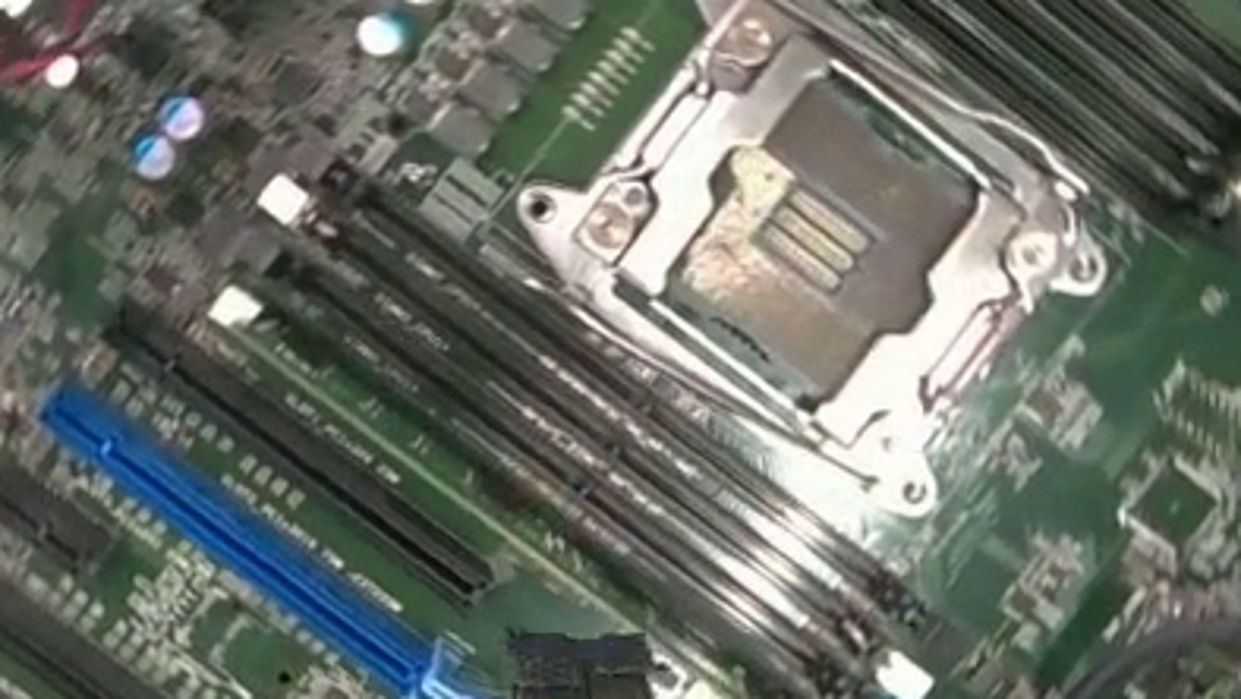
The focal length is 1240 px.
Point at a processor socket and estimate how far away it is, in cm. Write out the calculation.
Pixel: (811, 234)
Endpoints: (707, 395), (919, 71)
Apparent span = sqrt((919 - 707)^2 + (395 - 71)^2) = 387 px
Actual span ≈ 7.6 cm
Depth = focal length * actual span / apparent span = 1240 * 7.6 / 387 = 24.4 cm
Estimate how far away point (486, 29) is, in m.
0.24
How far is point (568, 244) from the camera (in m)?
0.25
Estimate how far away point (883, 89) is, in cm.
24.6
